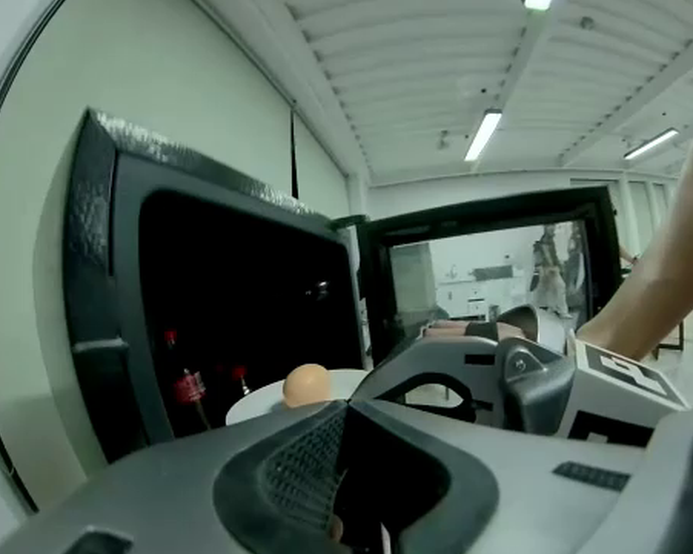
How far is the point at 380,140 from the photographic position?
3148mm

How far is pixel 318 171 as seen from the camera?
7.810 ft

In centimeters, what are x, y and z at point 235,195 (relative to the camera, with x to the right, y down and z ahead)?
(-8.5, -6.3, 16.5)

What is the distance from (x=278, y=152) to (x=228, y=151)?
2.006 ft

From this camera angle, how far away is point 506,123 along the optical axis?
260.4cm

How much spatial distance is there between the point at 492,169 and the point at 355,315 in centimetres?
473.0

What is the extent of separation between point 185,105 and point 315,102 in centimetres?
148.1

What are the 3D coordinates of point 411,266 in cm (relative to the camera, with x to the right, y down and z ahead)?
(10.9, -1.9, 38.5)

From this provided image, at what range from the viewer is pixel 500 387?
10.4 centimetres

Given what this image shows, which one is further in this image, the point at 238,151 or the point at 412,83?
the point at 412,83

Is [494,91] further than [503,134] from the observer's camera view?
No

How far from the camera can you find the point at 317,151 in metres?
2.411

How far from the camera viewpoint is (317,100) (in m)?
1.904

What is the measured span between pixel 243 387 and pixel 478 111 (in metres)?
3.657

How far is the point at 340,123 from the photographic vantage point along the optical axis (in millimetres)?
2527

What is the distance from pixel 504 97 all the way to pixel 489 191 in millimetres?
2098

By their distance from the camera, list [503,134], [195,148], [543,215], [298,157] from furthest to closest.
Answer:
[503,134] > [298,157] > [195,148] > [543,215]

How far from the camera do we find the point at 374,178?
4287mm

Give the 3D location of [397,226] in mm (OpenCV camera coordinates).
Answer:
(79, -79, 353)

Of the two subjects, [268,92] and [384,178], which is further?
[384,178]

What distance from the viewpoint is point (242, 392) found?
35.8 centimetres

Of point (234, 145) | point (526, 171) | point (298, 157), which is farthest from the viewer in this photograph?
point (526, 171)

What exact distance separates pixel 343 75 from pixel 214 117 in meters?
1.615
